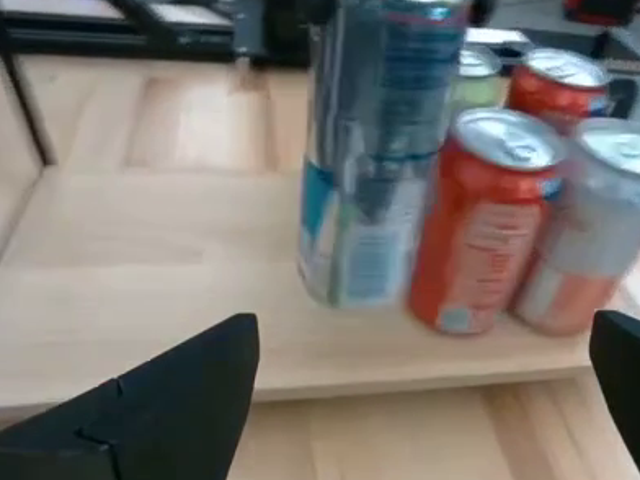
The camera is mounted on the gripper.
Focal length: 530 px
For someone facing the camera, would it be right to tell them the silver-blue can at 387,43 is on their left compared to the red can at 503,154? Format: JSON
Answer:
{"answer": "no"}
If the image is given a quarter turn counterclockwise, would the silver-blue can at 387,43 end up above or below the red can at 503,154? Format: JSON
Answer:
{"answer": "below"}
